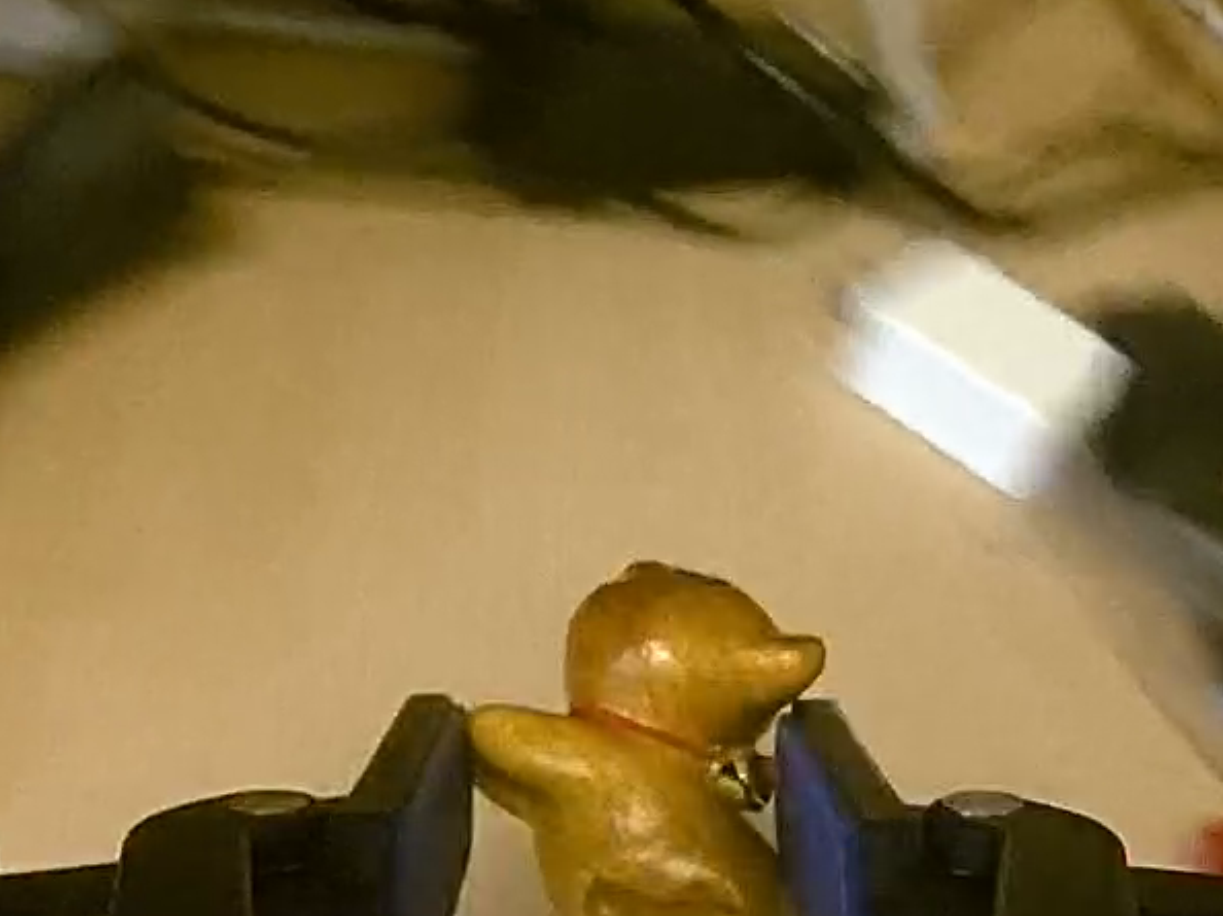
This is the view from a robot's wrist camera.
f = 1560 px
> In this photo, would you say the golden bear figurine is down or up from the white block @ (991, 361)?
down
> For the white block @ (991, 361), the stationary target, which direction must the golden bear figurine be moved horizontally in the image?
right
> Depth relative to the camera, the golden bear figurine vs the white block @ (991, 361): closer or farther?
closer
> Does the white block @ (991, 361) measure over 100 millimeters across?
no
